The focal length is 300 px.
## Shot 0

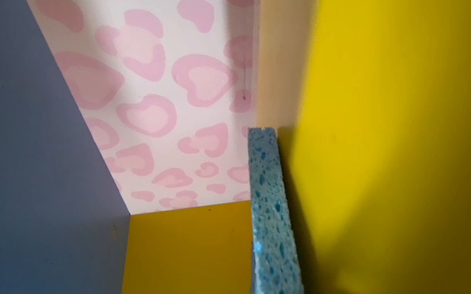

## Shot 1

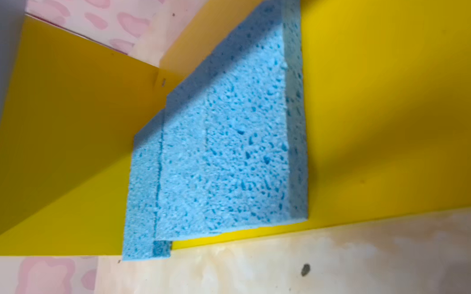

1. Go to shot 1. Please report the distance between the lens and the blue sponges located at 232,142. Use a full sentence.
Measured from the camera, the blue sponges located at 232,142 are 7 inches away.
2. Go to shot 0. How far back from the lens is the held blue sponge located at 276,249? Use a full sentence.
Looking through the camera, the held blue sponge located at 276,249 is about 4 inches away.
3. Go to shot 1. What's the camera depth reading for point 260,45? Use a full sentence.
The distance from the camera to point 260,45 is 7 inches.
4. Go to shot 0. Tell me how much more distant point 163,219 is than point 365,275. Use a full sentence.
Along the viewing axis, point 163,219 lies beyond point 365,275 by 9 inches.
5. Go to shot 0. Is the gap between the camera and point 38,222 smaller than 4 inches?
no
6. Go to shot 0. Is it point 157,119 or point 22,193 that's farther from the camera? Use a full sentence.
From the camera's viewpoint, the farther of point 157,119 and point 22,193 is point 157,119.
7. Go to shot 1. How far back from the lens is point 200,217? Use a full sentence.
Point 200,217 has a depth from the camera of 8 inches.
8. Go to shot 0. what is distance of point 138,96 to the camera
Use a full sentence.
The estimated depth of point 138,96 from the camera is 16 inches.
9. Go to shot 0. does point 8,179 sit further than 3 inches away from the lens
yes
